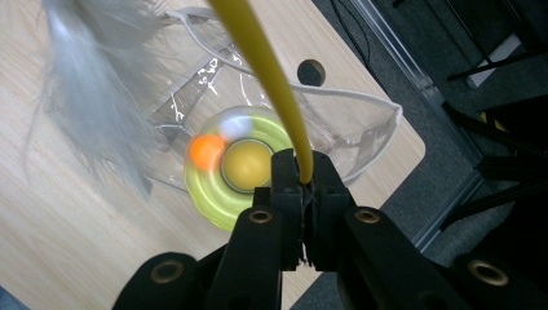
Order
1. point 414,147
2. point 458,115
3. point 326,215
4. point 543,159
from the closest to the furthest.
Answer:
point 326,215 < point 414,147 < point 543,159 < point 458,115

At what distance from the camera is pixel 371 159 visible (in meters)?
0.260

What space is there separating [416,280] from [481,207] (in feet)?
4.709

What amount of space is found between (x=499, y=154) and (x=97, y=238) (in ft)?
5.468

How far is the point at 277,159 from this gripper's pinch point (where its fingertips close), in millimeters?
10

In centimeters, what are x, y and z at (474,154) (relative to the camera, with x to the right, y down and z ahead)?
(96.2, -0.6, 132.4)

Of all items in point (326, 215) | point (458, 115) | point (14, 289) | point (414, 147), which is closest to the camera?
point (326, 215)

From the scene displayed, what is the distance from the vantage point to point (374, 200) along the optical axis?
1.598ft

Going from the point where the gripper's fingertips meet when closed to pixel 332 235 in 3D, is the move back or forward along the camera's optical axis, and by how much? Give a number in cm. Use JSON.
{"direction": "back", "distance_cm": 3.1}

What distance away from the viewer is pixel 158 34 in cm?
40.1

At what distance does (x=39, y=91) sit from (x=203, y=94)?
21.4cm

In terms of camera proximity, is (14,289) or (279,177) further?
(14,289)

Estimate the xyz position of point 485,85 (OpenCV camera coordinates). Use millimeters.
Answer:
(1024, -337, 1340)

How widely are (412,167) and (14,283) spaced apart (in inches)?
24.52

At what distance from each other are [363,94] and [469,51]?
1.424 m

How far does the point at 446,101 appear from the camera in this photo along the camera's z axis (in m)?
1.283

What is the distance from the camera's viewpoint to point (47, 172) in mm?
370

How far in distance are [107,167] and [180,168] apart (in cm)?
9.6

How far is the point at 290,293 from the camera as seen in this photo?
44.8 cm

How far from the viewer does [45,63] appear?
1.222ft

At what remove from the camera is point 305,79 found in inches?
18.85

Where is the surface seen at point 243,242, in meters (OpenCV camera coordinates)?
(-0.007, 0.020, 0.064)

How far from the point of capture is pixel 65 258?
0.375 m

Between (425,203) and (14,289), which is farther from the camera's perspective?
(425,203)

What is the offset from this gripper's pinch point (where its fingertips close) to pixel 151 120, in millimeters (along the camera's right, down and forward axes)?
(-182, -58, 287)

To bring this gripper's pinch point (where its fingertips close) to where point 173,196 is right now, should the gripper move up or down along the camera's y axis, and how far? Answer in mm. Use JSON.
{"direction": "down", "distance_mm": 52}

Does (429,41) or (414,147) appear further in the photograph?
(429,41)
